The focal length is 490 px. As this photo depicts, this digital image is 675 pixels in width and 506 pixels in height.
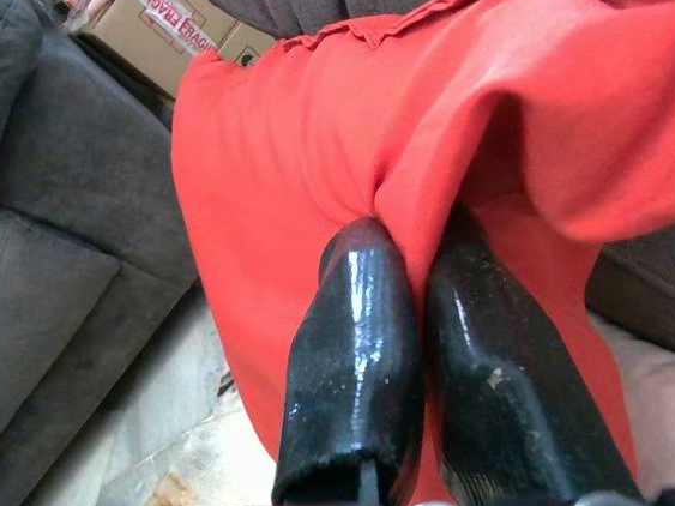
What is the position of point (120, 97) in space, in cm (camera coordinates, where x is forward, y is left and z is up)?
(73.3, 32.4, 23.2)

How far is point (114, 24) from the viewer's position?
2.753ft

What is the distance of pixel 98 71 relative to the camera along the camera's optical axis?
74.3cm

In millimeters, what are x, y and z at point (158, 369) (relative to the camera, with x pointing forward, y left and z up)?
(1003, 366, -239)

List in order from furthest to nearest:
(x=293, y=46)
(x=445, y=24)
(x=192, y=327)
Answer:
(x=192, y=327) → (x=293, y=46) → (x=445, y=24)

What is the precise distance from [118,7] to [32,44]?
0.234 m

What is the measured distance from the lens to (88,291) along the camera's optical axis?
2.682 feet

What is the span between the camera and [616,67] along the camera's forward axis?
0.064 metres

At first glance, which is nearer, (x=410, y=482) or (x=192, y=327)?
(x=410, y=482)

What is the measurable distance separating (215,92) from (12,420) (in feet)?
2.888

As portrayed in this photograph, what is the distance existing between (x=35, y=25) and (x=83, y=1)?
0.987ft

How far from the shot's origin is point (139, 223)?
0.819 meters

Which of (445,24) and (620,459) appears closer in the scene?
(620,459)

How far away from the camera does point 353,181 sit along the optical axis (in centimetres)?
10.6

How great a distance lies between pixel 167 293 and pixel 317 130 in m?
0.834

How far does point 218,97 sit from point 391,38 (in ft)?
0.466

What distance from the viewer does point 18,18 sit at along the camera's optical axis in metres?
0.641

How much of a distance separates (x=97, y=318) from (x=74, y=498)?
1.375 feet

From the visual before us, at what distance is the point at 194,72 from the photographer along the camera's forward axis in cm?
31.3

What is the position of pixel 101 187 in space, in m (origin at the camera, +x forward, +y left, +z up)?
(0.768, 0.369, 0.102)

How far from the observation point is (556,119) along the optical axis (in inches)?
2.65

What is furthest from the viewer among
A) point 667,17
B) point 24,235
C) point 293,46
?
point 24,235
